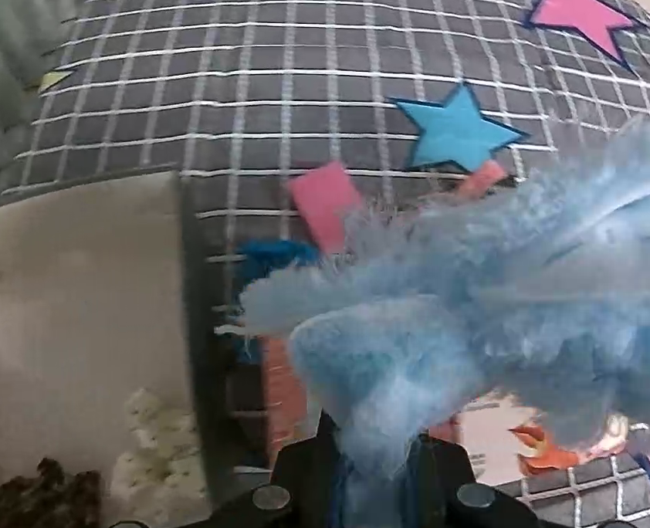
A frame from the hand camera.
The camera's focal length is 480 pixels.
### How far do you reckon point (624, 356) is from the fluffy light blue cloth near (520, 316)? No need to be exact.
1 in

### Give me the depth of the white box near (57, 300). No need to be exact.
13 in

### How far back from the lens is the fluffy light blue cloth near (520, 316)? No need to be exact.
3 in

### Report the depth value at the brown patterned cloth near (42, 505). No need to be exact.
10 in

